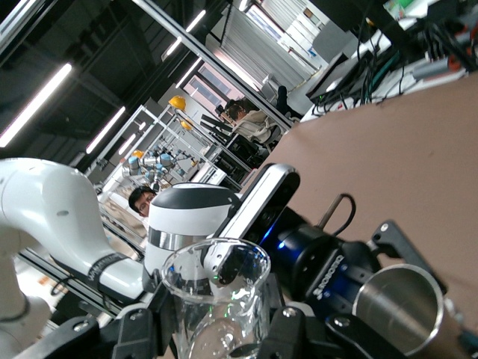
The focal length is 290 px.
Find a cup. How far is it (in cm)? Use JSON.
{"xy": [214, 278], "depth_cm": 16.5}
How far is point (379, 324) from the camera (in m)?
0.163
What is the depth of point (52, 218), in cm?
38.2
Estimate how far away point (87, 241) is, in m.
0.389
